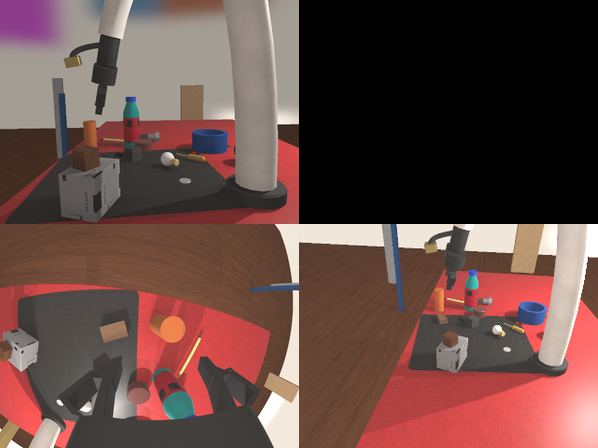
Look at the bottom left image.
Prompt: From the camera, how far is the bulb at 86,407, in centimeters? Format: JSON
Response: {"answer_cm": 21.4}

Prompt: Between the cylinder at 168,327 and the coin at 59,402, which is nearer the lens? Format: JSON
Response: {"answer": "cylinder"}

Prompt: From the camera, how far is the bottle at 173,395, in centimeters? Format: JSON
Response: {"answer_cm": 16.5}

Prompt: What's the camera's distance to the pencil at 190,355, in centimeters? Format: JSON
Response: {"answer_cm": 25.4}

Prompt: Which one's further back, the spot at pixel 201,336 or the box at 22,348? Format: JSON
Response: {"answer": "spot at pixel 201,336"}

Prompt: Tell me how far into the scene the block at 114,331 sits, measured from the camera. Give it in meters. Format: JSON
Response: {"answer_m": 0.207}

